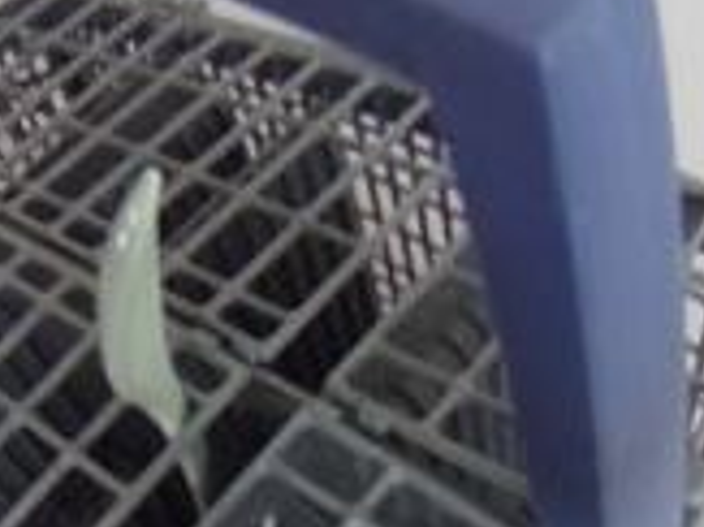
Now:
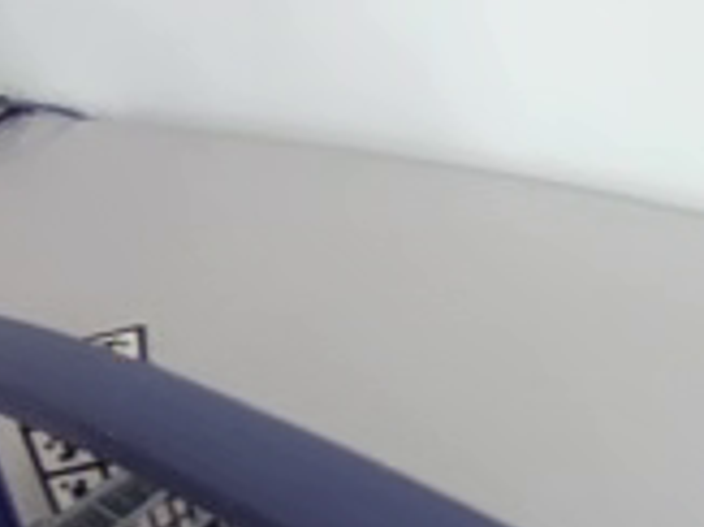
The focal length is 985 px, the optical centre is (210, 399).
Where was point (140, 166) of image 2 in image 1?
out of view
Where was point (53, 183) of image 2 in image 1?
out of view
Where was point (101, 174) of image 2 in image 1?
out of view
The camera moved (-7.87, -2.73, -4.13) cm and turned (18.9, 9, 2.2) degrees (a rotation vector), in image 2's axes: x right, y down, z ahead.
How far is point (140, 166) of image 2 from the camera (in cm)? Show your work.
Match in image 1: out of view, so can't triangulate
Estimated depth ≈ 77.5 cm
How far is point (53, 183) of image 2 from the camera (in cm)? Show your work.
Match in image 1: out of view, so can't triangulate
Estimated depth ≈ 78.4 cm
